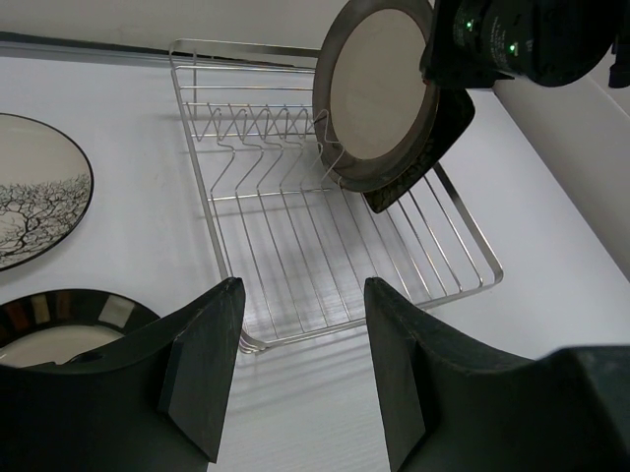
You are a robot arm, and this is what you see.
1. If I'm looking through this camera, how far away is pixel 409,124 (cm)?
42.8 cm.
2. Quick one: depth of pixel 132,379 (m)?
0.062 m.
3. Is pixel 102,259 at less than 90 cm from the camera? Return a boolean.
True
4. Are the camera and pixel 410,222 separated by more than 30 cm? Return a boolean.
True
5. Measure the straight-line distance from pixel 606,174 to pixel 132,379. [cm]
90.5 cm.
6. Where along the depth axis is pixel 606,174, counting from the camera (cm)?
73.4 cm.
